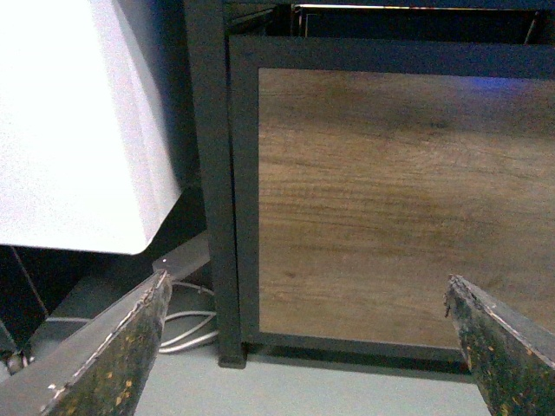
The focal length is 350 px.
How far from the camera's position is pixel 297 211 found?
1.321ft

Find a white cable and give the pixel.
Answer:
[192, 337]

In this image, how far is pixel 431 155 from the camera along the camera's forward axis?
0.349m

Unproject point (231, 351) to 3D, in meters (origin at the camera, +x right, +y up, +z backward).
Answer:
(-0.079, -0.247, -0.608)

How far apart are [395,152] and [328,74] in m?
0.105

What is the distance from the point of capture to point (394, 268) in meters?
0.438

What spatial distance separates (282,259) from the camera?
450 millimetres

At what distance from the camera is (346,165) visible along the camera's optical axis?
36.3 centimetres

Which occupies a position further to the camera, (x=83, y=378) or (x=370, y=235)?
(x=370, y=235)

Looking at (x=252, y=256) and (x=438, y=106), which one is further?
(x=252, y=256)

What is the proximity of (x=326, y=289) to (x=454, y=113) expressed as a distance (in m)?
0.268

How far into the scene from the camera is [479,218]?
0.385 metres

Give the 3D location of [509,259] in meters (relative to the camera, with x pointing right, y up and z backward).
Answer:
(0.280, -0.058, -0.412)

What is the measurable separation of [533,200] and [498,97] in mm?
129

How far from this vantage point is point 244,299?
0.507m

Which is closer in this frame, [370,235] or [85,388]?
[85,388]

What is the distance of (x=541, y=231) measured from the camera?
38.7 centimetres

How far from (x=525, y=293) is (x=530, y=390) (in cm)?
46.2
